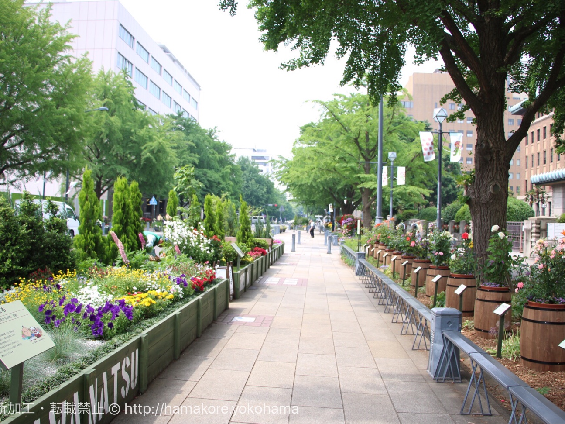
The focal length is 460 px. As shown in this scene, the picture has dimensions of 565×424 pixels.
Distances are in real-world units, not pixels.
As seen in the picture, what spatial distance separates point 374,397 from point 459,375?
1258 millimetres

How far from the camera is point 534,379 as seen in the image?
4.79m

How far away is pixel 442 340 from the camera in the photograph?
17.9 ft

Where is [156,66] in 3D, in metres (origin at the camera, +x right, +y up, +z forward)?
(-15.77, 18.24, 58.04)

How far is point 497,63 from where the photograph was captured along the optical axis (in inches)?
329

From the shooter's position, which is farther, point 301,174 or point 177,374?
point 301,174

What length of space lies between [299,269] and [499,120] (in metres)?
11.1

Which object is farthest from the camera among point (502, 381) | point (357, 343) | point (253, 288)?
point (253, 288)

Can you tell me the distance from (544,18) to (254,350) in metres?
7.41

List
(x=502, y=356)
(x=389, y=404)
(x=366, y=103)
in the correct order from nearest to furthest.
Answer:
(x=389, y=404) < (x=502, y=356) < (x=366, y=103)

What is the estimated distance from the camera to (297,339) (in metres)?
7.20

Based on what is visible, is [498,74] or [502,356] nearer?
[502,356]

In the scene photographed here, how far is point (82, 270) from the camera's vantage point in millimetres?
8104

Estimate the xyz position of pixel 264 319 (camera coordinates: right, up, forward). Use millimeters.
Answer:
(-331, -2002, 8591)

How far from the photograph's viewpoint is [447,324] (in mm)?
5442

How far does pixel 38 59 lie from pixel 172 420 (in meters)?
21.9

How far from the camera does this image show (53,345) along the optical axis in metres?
3.19

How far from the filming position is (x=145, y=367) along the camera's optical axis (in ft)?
15.7

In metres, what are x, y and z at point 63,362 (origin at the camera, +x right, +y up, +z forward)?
(-1.85, -1.27, 3.93)

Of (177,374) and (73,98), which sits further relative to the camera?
(73,98)

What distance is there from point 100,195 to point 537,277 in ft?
115

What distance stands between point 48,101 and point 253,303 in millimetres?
16762

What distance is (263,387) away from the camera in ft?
16.5
